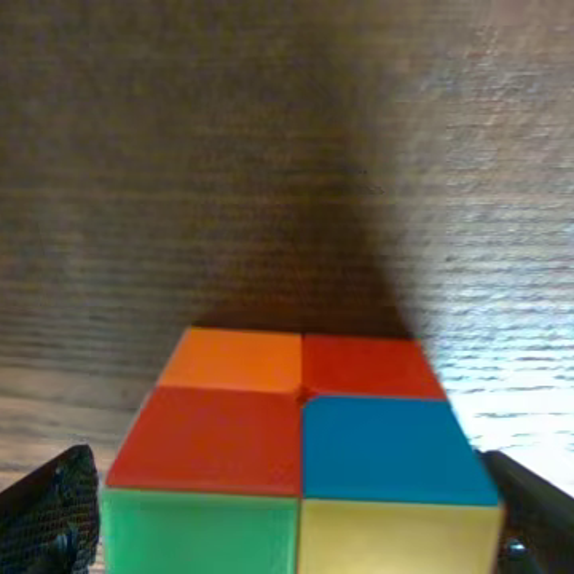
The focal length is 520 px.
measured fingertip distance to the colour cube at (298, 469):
2.8 centimeters.
